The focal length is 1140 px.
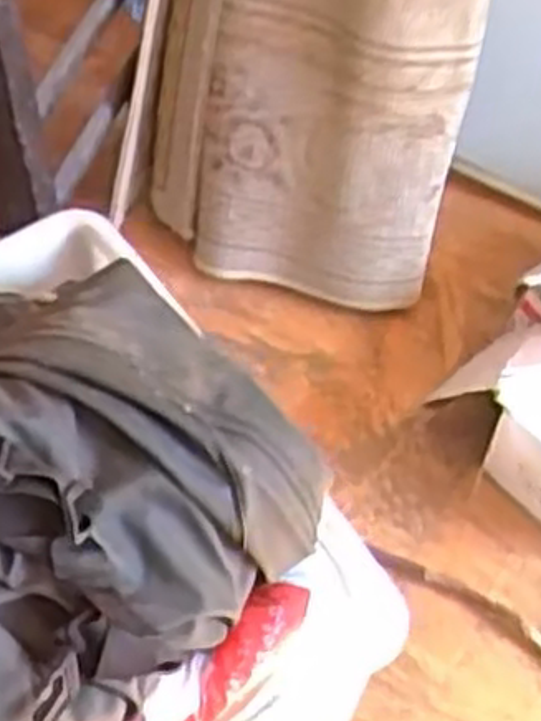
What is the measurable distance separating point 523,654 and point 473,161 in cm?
62.7

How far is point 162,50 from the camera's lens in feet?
4.36

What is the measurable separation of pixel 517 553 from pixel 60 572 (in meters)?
0.65

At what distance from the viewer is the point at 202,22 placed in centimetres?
128.7

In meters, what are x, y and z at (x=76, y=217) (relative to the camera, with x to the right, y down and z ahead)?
(-0.179, -0.129, 1.091)

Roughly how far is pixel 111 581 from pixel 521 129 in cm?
92.8

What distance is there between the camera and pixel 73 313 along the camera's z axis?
82.3cm

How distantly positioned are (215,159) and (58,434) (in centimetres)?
65.9

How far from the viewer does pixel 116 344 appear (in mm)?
813

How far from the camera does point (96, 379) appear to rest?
30.80 inches

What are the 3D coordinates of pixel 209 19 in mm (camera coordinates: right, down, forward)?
(-65, -356, 1283)

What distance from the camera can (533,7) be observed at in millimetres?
1394

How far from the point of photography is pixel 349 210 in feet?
4.34

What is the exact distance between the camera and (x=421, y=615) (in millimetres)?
1165

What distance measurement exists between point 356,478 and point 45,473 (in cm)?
64.8

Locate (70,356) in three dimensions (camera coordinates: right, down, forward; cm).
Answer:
(-13.7, -0.1, 79.0)

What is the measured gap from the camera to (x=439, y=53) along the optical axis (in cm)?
120.2
